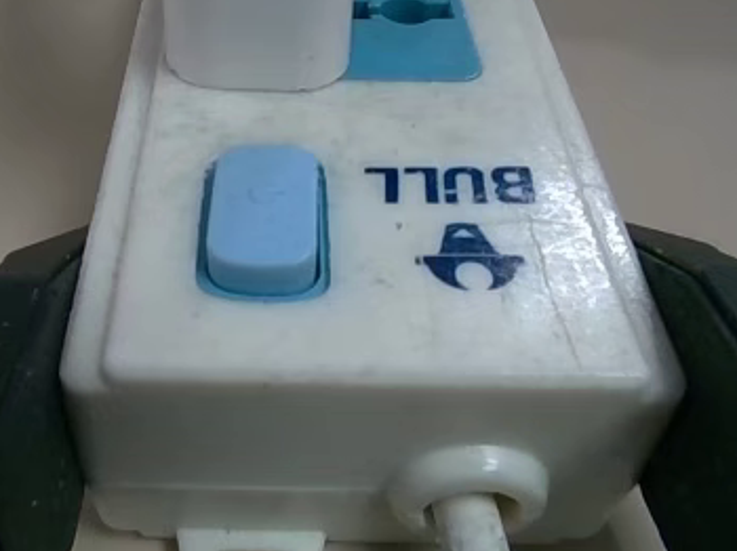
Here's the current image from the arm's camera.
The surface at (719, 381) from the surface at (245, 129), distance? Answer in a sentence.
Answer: It comes to 54 mm.
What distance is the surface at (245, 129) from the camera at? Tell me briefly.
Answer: Somewhere near 94 mm.
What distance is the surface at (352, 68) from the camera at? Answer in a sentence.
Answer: It's 103 mm away.
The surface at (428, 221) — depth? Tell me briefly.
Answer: Depth: 88 mm.
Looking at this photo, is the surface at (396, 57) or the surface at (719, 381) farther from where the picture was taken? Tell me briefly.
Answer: The surface at (396, 57), by depth.
